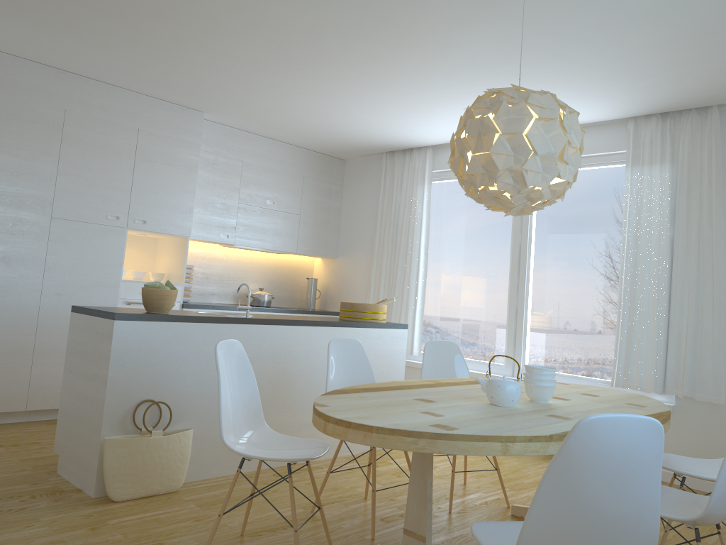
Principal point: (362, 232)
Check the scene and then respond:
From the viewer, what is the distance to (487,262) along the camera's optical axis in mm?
5895

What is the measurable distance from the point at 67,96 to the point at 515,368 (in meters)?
4.33

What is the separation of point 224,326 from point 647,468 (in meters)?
2.70

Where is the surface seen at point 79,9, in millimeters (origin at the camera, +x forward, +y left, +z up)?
(3748, 1696, 1332)

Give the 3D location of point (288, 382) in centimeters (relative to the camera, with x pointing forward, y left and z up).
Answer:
(414, 49, -99)

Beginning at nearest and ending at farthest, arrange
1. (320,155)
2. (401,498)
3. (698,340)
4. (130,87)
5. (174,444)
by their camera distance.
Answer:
(174,444), (401,498), (698,340), (130,87), (320,155)

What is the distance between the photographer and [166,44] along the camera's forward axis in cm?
418

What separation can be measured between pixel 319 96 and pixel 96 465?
3.09m

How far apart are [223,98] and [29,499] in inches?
130

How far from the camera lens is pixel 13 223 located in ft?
15.2

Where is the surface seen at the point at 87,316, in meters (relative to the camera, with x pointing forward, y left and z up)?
(3.57, 1.57, -0.47)

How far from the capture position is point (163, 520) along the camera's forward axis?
3.01m

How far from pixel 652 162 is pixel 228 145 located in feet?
12.5

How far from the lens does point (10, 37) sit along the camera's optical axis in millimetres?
4298

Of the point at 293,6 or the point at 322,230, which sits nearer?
the point at 293,6

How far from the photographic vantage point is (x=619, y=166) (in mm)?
5125

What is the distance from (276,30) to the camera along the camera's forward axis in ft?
12.5

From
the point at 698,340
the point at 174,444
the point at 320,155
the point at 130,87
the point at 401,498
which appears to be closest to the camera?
the point at 174,444

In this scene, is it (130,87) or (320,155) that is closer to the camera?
(130,87)

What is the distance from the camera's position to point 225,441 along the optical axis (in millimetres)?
2544

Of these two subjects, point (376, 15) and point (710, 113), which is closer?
point (376, 15)

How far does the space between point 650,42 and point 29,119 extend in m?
4.30

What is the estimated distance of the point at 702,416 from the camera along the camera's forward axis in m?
4.39
